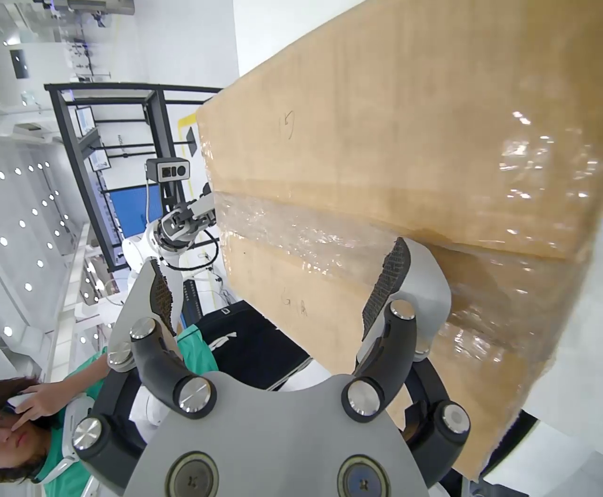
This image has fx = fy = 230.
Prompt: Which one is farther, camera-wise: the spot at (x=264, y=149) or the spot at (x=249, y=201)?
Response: The spot at (x=249, y=201).

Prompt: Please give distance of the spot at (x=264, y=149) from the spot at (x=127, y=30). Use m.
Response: Approximately 5.229 metres.

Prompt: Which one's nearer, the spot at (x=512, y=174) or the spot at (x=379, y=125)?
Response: The spot at (x=512, y=174).

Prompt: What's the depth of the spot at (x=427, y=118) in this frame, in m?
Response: Approximately 0.085 metres.

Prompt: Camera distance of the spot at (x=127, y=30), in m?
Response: Approximately 3.337 metres.

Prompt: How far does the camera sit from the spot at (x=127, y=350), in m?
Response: Approximately 0.073 metres.

